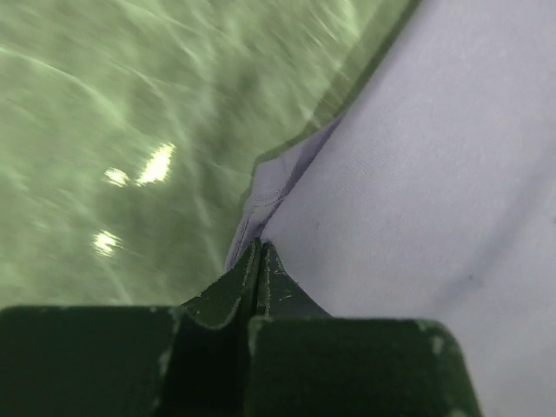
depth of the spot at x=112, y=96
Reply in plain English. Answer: Approximately 13.3cm.
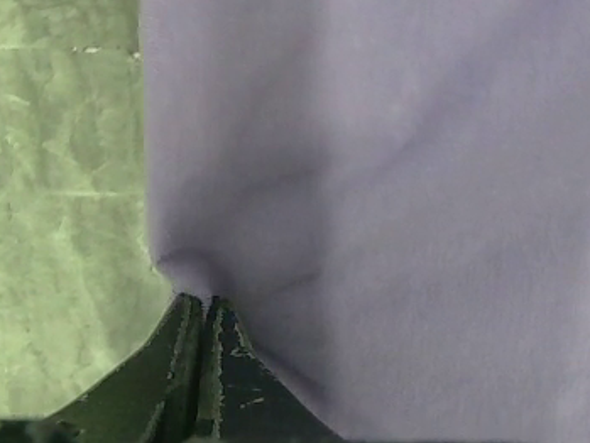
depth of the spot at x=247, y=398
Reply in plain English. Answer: Approximately 8.8cm.
